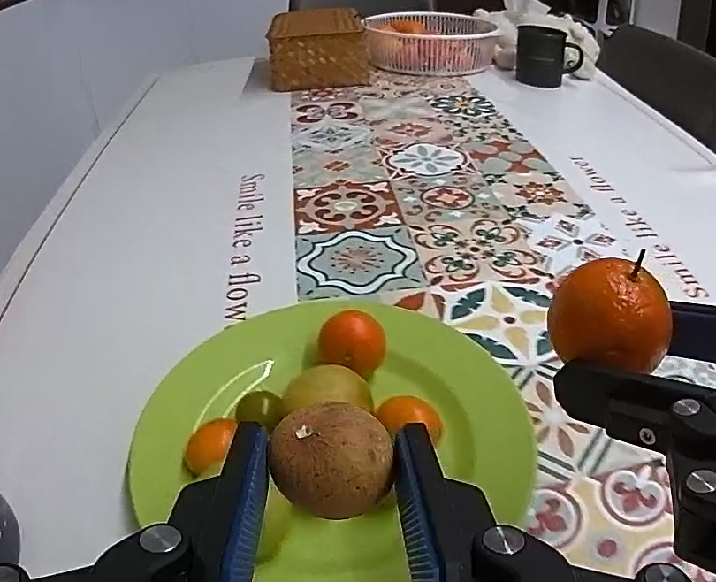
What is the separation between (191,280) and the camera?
43.0 cm

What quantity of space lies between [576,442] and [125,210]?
0.479 m

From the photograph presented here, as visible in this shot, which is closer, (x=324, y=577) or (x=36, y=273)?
(x=324, y=577)

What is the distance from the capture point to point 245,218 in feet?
1.654

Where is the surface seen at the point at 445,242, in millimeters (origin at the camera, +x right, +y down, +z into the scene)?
(75, -41, 461)

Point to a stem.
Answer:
(639, 263)

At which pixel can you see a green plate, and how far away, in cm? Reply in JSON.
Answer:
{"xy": [461, 399], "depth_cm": 30.8}

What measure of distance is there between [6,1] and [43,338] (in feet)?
4.251

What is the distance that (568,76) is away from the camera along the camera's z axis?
89.9 cm

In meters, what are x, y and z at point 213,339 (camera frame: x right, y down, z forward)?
(-0.093, 0.031, 0.341)

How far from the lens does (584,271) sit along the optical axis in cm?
15.4

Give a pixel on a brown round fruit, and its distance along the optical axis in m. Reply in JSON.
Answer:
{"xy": [331, 458], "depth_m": 0.109}

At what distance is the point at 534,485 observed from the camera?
0.251m

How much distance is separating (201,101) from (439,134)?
409 mm

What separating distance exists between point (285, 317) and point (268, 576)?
6.93 inches

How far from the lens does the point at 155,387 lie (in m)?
0.337

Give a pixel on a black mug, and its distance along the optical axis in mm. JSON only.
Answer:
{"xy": [543, 56], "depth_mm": 803}

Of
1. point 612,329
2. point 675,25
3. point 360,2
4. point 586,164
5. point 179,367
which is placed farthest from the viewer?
point 675,25

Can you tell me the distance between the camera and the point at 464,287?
410 millimetres

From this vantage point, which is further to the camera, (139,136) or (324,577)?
(139,136)

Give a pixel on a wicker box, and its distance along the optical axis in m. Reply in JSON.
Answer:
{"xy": [317, 51], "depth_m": 0.792}

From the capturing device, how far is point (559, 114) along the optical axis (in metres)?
0.725
